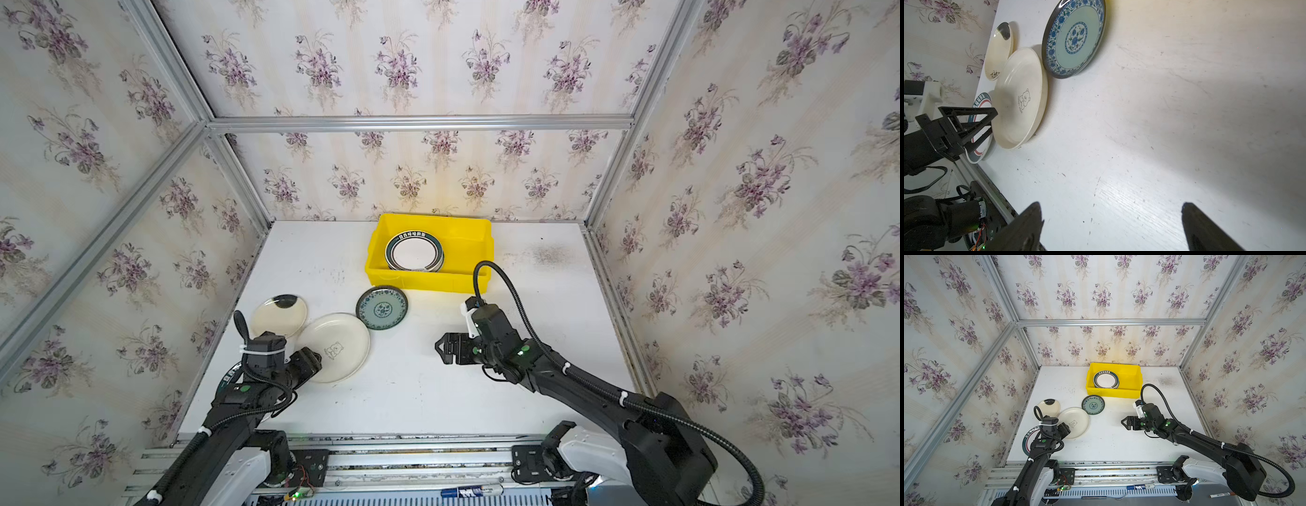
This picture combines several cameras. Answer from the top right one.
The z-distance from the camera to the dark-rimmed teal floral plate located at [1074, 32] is 28 centimetres.
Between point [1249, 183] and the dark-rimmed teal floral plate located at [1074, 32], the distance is 30 centimetres.
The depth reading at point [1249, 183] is 13 centimetres.
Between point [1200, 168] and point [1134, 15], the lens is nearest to point [1200, 168].
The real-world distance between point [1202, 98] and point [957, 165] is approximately 73 centimetres.
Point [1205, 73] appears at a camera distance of 16 centimetres.
